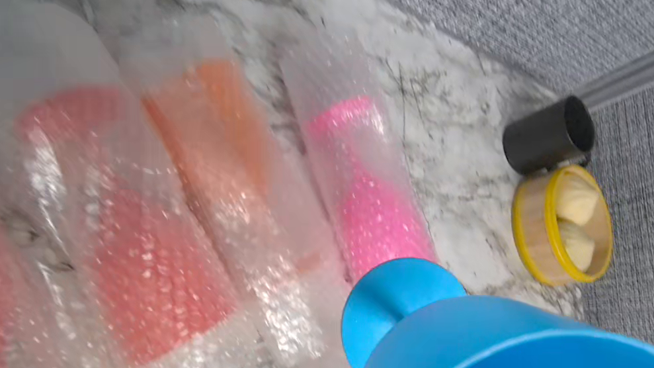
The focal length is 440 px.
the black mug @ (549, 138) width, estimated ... 7.6 centimetres
